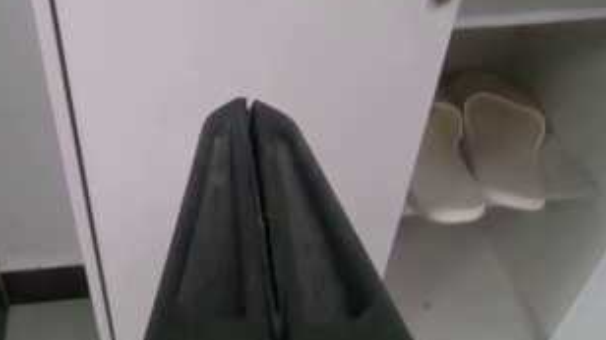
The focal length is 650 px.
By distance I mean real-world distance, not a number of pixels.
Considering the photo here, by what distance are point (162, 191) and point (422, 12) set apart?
8.57 inches

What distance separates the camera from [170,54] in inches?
15.51

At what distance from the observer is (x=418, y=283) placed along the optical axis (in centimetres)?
81.8

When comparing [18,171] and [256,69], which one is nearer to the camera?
[256,69]

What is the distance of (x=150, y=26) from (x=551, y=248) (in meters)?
0.54

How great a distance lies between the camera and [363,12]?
0.41 meters

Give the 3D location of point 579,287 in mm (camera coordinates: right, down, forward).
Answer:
(272, 118, 695)

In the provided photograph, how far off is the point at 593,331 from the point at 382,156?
0.36 meters

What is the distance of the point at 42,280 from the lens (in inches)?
34.59

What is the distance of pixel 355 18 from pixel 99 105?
0.17m

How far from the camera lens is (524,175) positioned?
2.150 feet

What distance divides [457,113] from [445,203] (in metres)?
0.11

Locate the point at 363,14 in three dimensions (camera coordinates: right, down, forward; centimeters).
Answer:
(3.6, -9.8, 41.1)

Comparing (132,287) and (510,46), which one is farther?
(510,46)

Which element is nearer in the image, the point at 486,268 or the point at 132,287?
the point at 132,287

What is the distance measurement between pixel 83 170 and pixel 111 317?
6.56 inches

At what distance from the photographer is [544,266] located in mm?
759

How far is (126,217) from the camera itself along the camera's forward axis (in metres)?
0.47

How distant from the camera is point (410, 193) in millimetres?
633

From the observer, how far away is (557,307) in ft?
2.42

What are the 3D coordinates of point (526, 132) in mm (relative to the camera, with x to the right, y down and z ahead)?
(224, -39, 698)
